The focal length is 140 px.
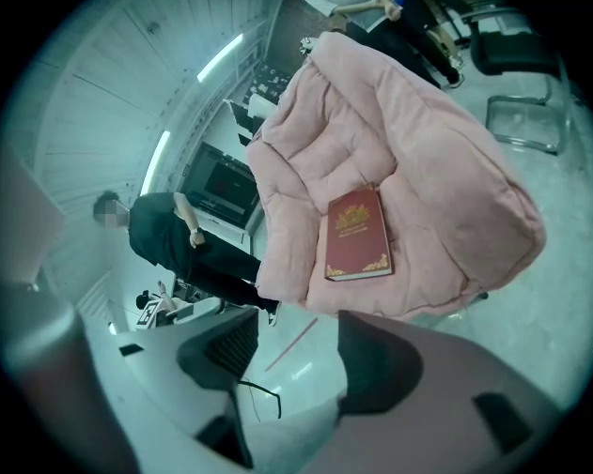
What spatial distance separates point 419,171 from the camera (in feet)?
0.560

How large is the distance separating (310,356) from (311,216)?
94.0 cm

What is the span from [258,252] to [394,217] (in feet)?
10.109

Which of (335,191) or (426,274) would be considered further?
(335,191)

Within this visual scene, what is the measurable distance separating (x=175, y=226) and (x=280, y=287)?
808 millimetres

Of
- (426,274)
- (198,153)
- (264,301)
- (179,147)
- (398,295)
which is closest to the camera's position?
(426,274)

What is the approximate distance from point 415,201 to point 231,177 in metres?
4.383

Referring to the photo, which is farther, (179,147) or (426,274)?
(179,147)

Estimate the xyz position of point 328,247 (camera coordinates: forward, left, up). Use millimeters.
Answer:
(385, -88, -29)

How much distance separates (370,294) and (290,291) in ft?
0.741

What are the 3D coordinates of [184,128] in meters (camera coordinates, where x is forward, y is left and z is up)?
(2.117, 2.389, 2.332)

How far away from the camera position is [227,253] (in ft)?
2.961

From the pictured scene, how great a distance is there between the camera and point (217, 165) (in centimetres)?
344.7

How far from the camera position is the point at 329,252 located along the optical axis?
0.376 m

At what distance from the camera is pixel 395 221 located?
311 mm

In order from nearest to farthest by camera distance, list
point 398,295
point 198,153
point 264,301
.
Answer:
1. point 398,295
2. point 264,301
3. point 198,153

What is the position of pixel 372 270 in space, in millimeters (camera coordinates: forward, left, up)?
(269, -158, -70)

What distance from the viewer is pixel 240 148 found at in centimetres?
335.4

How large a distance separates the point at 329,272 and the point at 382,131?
0.407 meters

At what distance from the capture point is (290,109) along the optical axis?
0.404 meters

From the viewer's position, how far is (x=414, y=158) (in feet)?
0.559

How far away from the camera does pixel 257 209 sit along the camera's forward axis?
3.957 metres
